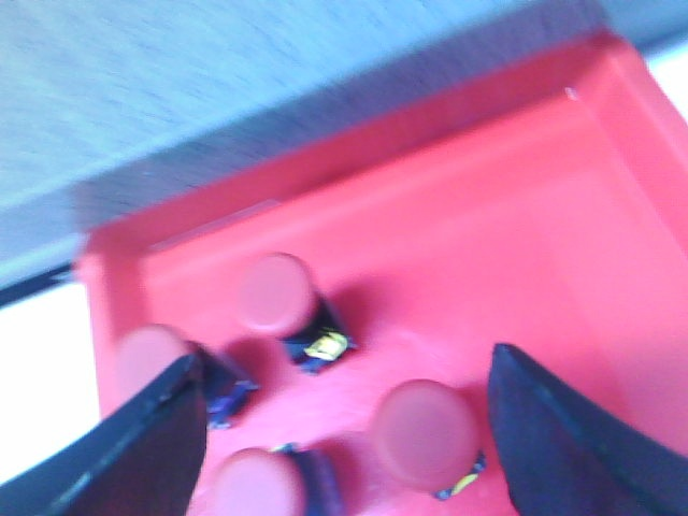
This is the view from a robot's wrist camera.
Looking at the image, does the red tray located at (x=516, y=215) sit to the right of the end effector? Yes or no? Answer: yes
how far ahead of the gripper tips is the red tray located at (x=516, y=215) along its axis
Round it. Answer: 18 cm
